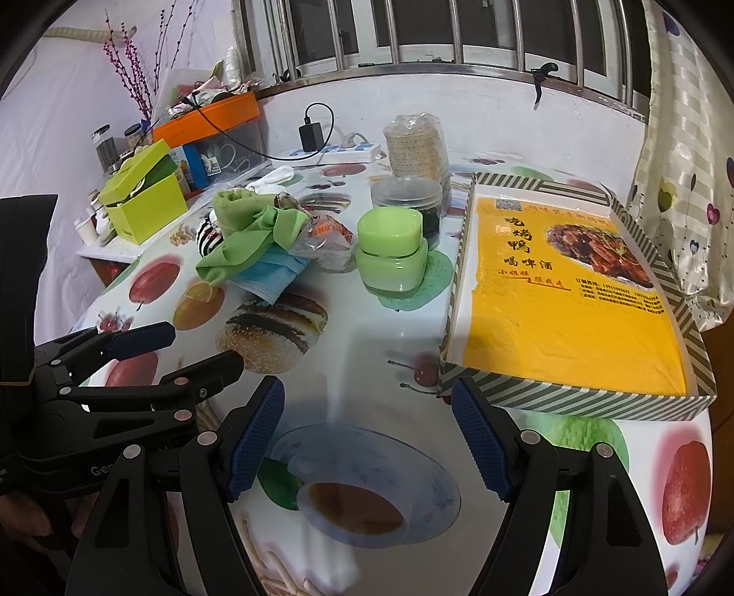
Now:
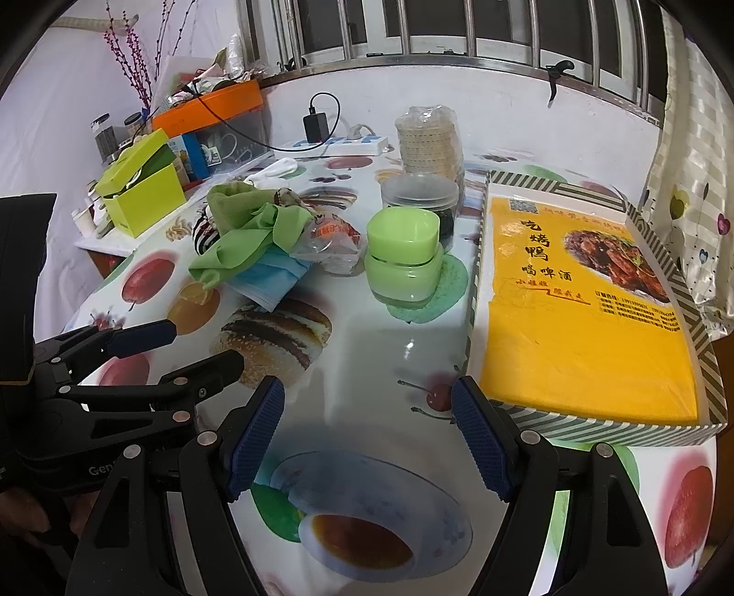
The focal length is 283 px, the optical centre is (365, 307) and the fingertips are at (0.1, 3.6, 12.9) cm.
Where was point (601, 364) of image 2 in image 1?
[583, 343]
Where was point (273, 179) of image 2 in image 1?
[272, 185]
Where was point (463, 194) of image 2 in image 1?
[449, 195]
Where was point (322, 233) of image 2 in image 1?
[318, 232]
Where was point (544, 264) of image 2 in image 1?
[526, 255]
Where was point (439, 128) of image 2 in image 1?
[424, 134]
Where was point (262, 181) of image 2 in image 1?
[261, 188]
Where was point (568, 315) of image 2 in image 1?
[549, 300]
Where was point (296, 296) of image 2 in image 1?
[295, 291]
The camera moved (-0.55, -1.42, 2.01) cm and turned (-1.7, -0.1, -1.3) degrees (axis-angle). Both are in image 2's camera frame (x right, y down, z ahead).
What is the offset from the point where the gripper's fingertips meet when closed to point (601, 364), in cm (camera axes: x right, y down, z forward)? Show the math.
In image 1: (583, 343)
Lens distortion: too large to triangulate
Depth by eye: about 14.4 cm
Right of the camera: about 16.6 cm
Down from the camera: about 4.0 cm
Offset = (right, down, depth) - fingertips = (16.6, 4.0, 14.4) - (0.1, 3.6, 12.9) = (16.5, 0.4, 1.5) cm
Is that point where the fingertips would close? no
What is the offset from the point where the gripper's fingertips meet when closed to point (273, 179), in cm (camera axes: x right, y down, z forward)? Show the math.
In image 1: (272, 185)
Lens distortion: too large to triangulate
Depth by eye: about 28.7 cm
Right of the camera: about -10.5 cm
Down from the camera: about -14.7 cm
Offset = (right, down, depth) - fingertips = (-10.5, -14.7, 28.7) - (0.1, 3.6, 12.9) = (-10.6, -18.3, 15.8) cm
Is that point where the fingertips would close? no
